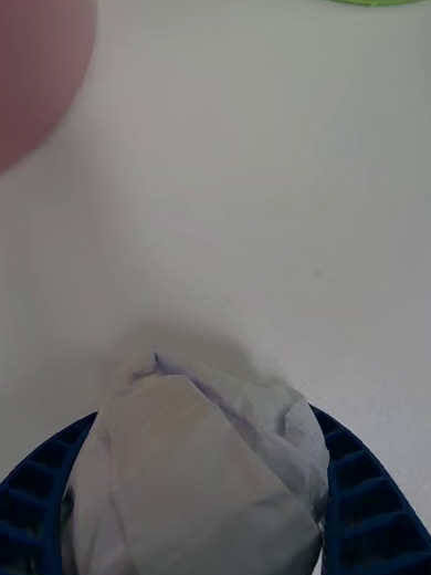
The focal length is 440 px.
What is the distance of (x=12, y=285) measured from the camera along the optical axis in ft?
0.481

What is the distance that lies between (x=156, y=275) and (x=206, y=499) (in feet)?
0.278

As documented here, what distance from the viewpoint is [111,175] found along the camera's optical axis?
0.515 feet

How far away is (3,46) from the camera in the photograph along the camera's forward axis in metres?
0.108

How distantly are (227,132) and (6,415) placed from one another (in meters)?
0.127

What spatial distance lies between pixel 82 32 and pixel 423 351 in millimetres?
163

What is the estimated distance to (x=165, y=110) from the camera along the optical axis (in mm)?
163

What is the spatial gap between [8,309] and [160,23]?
0.122 m

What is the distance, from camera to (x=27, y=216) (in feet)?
0.496

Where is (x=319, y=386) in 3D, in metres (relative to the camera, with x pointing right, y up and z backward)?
(0.036, -0.035, -0.152)

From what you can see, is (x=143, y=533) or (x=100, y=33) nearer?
(x=143, y=533)

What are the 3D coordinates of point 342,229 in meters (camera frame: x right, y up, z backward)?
(0.047, 0.022, -0.163)

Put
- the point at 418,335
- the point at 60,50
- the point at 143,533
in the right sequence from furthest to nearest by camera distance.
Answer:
the point at 418,335
the point at 60,50
the point at 143,533

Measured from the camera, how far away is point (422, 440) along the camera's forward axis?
0.500ft

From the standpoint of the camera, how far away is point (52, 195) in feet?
0.503

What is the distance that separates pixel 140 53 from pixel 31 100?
0.053m

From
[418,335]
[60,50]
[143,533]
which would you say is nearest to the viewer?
[143,533]

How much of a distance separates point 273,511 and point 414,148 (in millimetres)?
147

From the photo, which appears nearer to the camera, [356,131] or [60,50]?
[60,50]

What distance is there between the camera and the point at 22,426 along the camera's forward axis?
13.9cm

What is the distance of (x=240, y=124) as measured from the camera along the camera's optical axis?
0.165 m

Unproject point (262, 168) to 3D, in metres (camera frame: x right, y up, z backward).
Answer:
(0.017, 0.044, -0.164)

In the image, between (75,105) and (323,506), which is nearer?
(323,506)
